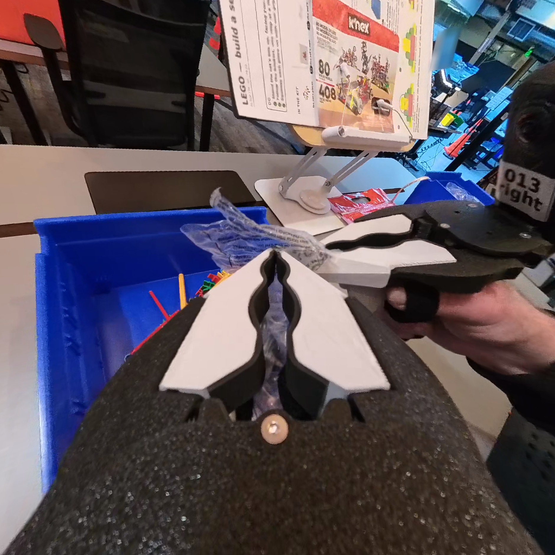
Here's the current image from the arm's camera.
distant one of point (360, 151), point (71, 33)	point (360, 151)
point (359, 41) or point (141, 496) farther away	point (359, 41)
Distance (point (109, 353), point (71, 33))	112.2cm
range point (359, 41) to point (100, 398)	48.3cm
point (360, 151) / point (141, 496) distance	366.1cm
